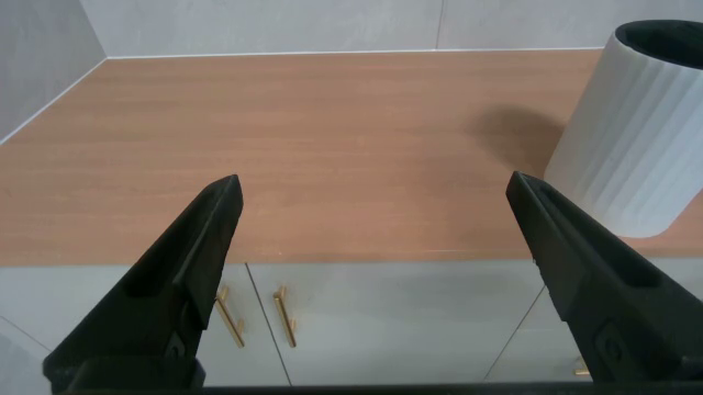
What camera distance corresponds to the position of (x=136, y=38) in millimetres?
836

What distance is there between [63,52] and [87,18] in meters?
0.119

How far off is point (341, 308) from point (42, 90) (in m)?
0.707

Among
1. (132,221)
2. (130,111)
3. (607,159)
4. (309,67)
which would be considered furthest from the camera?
(309,67)

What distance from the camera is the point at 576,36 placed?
82.8 cm

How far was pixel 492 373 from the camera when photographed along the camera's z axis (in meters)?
0.764

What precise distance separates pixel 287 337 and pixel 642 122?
0.518m

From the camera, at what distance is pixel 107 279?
0.441m

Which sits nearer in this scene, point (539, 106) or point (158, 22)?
point (539, 106)

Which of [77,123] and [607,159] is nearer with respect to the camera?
[607,159]

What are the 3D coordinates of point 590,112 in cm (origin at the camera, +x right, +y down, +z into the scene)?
(26.3, -9.6, 38.1)

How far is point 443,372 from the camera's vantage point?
2.452 ft

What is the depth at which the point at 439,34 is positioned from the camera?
82.9 cm

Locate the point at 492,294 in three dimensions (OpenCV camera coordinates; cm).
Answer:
(20.2, 13.3, 49.6)

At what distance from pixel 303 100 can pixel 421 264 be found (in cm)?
40.5

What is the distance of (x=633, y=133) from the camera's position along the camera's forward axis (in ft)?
1.126

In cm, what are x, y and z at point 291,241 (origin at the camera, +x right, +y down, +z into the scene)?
(-6.8, 4.8, 41.7)

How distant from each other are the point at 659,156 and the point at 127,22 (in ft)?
3.316

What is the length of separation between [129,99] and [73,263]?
411mm

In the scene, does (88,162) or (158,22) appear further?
(158,22)

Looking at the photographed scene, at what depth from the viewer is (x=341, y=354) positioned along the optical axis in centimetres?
66.1

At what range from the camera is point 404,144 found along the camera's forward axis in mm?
564

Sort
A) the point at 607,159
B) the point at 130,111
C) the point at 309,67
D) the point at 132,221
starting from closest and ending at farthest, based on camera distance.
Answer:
the point at 607,159, the point at 132,221, the point at 130,111, the point at 309,67
